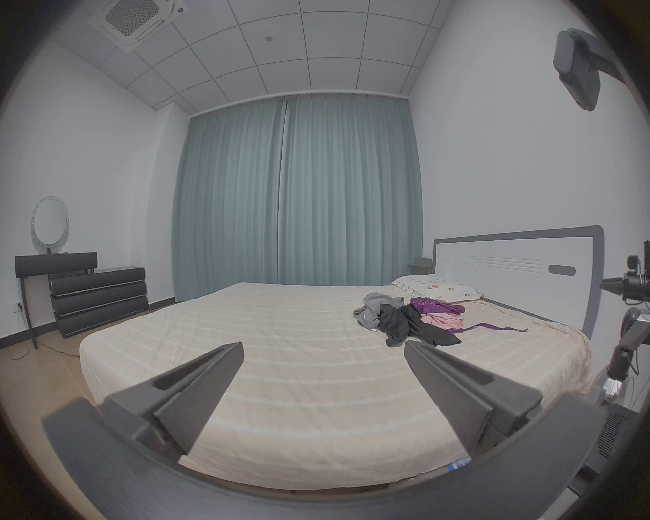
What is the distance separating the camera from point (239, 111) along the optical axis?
1876 mm

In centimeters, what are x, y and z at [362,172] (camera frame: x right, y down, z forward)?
(43.7, -101.2, 187.9)

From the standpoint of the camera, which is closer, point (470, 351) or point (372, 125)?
point (470, 351)

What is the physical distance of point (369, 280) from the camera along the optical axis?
6.383ft

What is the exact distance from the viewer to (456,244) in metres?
1.25

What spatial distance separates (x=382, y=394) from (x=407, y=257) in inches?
73.01

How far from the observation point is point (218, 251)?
198.8 cm

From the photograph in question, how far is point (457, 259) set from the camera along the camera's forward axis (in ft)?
4.04

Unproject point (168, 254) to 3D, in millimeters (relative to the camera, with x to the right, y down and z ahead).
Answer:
(-2176, -76, 1955)

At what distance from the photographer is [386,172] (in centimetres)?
187.2

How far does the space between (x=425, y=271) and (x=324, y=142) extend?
1.88 m

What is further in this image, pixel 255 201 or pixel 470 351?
pixel 255 201

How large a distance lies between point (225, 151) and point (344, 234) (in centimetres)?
192.4

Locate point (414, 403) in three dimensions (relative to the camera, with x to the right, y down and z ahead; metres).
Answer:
(0.200, 0.320, 0.295)

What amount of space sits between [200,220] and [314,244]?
5.081 ft

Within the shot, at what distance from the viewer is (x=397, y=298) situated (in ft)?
2.91

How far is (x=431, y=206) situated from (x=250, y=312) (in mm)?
1955

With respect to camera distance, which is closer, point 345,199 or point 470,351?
point 470,351

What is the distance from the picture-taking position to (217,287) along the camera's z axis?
2019 millimetres

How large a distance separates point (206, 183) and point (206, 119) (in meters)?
1.15

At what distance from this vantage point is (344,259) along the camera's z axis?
1.94 m
